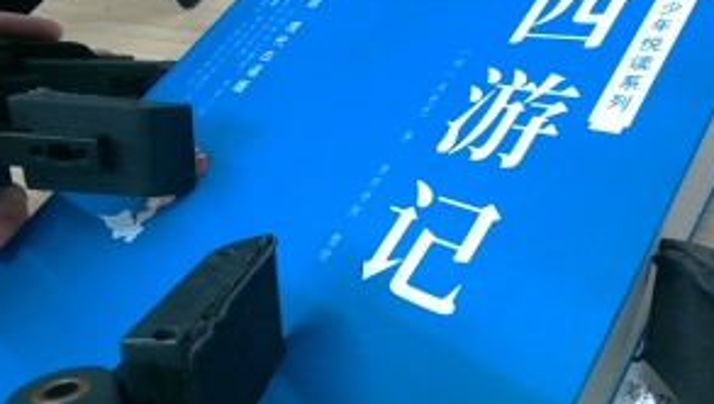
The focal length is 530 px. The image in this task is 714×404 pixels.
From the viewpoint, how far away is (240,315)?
7.4 cm

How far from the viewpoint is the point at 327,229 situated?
102 mm

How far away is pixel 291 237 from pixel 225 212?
0.023 metres

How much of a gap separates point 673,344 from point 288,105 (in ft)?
0.336

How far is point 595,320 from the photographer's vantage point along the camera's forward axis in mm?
67

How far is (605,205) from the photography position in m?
0.076

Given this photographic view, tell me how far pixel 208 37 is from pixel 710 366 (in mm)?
177

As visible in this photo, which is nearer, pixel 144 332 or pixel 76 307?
pixel 144 332

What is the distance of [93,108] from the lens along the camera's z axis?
13.5 cm

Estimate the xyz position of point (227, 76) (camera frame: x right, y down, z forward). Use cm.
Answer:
(-3.8, -3.8, 16.9)

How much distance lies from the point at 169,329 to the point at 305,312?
0.103 ft

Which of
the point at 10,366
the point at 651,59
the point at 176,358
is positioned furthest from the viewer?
the point at 10,366

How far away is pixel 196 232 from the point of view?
122 millimetres

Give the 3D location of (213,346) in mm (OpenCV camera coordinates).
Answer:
(-18, 18, 67)

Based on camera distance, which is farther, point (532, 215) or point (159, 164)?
point (159, 164)

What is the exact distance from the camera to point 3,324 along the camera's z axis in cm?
13.4

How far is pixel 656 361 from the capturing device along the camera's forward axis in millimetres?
81

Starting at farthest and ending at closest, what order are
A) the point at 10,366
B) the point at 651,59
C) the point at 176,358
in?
the point at 10,366 → the point at 651,59 → the point at 176,358

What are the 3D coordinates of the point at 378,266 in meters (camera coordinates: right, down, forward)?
(0.004, 0.011, 0.091)

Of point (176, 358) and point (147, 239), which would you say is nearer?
point (176, 358)

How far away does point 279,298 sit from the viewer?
89mm

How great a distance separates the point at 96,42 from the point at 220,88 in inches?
9.72

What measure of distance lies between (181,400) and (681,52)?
9.5 centimetres
